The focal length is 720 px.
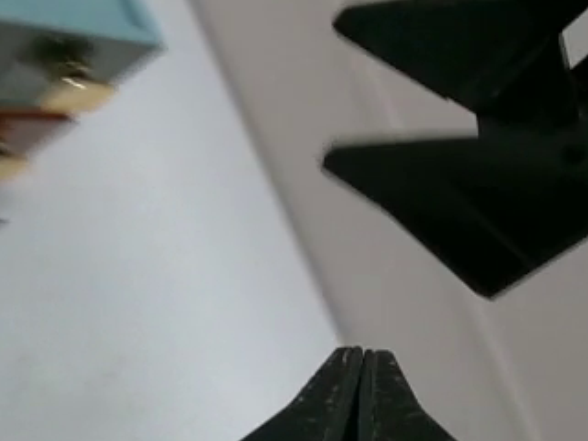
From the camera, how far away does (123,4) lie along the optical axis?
1.292 ft

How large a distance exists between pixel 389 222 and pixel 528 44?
1.383 ft

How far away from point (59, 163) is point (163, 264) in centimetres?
10.2

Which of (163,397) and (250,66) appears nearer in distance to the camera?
(163,397)

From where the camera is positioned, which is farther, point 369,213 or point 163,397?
point 369,213

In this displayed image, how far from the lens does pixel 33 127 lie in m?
0.417

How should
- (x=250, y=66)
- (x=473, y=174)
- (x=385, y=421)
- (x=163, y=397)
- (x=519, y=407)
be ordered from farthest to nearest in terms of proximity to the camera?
(x=250, y=66), (x=519, y=407), (x=163, y=397), (x=473, y=174), (x=385, y=421)

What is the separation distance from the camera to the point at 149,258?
548 mm

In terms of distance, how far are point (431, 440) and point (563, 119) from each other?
215mm

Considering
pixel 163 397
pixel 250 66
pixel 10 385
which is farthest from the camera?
pixel 250 66

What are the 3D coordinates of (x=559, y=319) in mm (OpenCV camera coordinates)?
(244, 90, 630)

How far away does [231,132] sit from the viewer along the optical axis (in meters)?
0.736

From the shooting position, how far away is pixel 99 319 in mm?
481

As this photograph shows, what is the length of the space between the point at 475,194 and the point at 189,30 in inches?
22.97

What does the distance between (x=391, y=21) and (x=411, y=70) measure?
2.4 cm

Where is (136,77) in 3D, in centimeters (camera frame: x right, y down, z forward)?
(-13.2, -12.0, 64.5)

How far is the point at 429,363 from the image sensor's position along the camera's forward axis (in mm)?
688

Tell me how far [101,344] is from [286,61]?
386mm

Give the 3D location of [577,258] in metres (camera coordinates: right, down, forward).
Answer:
(0.257, 0.034, 0.624)

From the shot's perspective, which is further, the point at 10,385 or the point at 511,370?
the point at 511,370

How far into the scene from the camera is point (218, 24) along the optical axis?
0.785m

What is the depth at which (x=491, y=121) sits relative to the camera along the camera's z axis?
0.314 metres

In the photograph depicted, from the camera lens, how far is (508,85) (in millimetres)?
304
